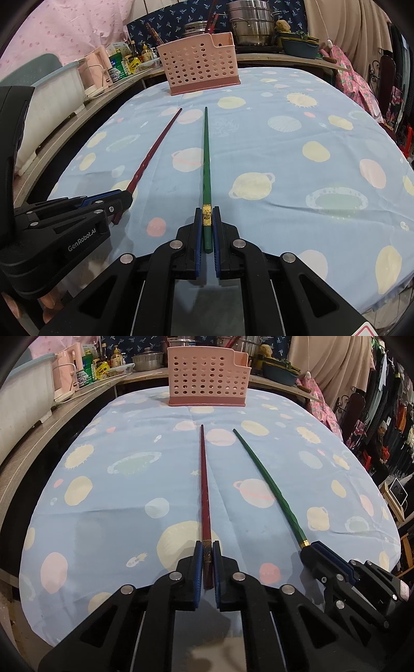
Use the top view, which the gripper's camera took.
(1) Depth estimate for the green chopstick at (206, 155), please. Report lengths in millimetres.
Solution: About 179 mm
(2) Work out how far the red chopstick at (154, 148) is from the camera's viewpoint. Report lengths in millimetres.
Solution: About 216 mm
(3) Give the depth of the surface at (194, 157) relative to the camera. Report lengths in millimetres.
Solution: About 186 mm
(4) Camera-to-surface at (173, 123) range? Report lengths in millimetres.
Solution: About 260 mm
